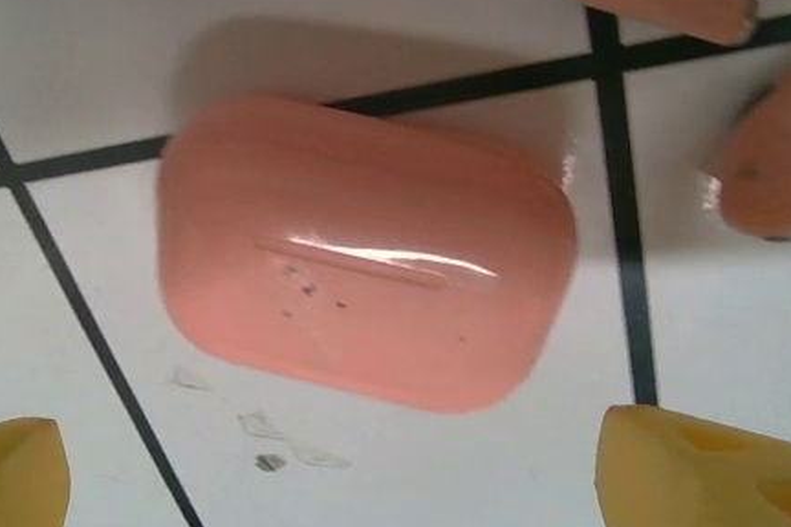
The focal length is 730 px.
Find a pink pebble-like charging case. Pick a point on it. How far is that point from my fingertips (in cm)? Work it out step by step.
Where the fingertips would meet: at (328, 451), depth ≈ 9.3 cm
Pink pebble-like charging case: at (389, 260), depth ≈ 9.9 cm
Ahead = object depth − fingertip depth = 9.9 − 9.3 = 0.6 cm
Right of the fingertips ≈ 0.8 cm
Down from the fingertips ≈ -2.4 cm
Distance = √(ahead² + right² + down²) = √(0.6² + 0.8² + (-2.4)²) = 2.6 cm
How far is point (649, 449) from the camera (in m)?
0.079
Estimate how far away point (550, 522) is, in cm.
14.2
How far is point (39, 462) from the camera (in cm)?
8.6
